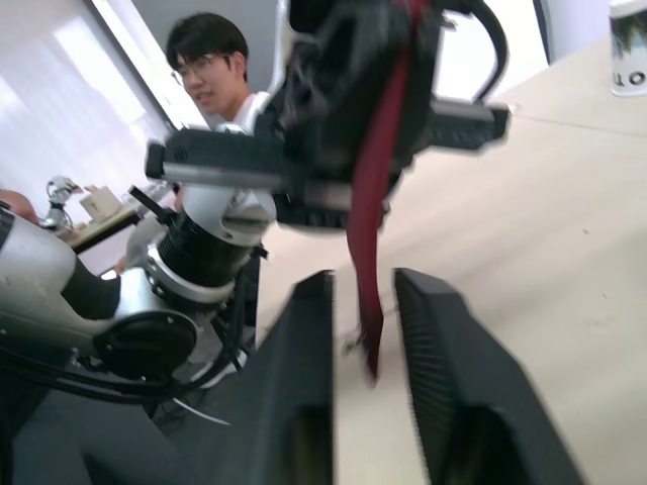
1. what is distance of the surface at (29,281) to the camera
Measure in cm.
23 cm.
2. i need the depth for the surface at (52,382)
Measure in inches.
10 in.
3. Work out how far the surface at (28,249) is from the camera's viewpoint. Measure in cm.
23 cm.
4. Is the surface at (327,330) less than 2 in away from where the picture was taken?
Nope.
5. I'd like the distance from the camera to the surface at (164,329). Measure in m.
0.27 m.
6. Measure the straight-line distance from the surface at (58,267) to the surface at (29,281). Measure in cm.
2 cm.
